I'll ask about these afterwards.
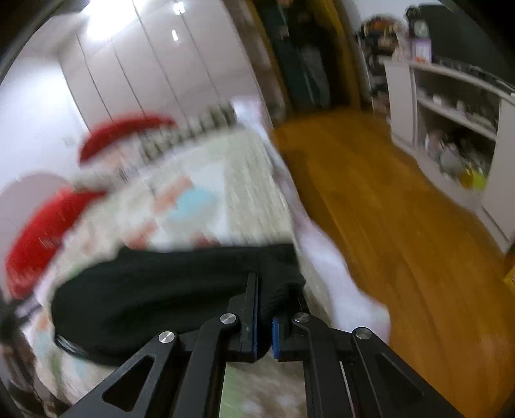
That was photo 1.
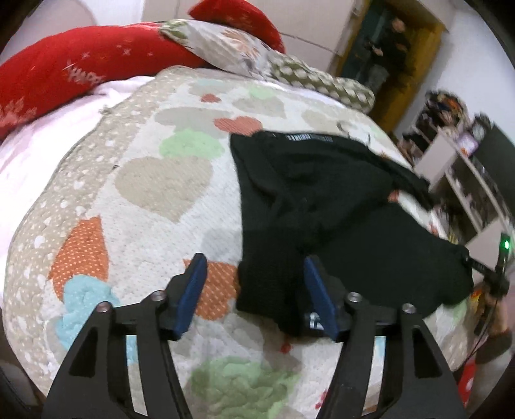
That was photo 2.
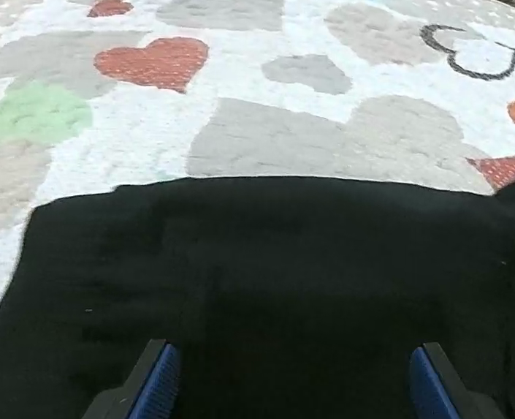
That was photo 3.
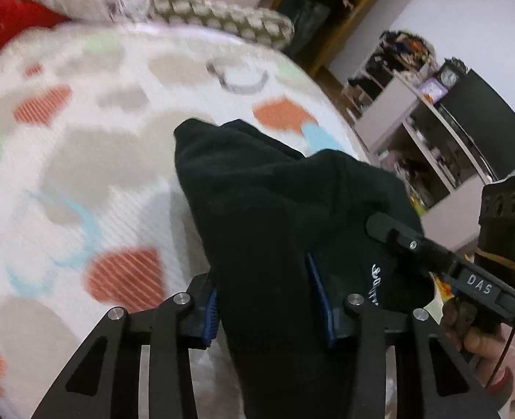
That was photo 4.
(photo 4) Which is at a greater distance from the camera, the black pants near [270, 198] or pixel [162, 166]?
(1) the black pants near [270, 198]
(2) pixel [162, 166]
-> (2) pixel [162, 166]
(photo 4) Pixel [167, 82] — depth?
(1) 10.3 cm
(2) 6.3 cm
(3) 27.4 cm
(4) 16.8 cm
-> (3) 27.4 cm
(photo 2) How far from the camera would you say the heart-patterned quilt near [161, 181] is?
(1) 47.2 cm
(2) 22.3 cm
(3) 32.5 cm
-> (2) 22.3 cm
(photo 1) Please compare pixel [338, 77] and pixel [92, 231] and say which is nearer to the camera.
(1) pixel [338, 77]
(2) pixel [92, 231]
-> (2) pixel [92, 231]
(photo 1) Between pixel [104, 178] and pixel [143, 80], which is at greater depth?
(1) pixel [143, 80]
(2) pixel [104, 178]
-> (1) pixel [143, 80]
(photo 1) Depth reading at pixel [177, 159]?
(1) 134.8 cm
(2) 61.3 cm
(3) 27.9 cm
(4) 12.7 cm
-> (2) 61.3 cm
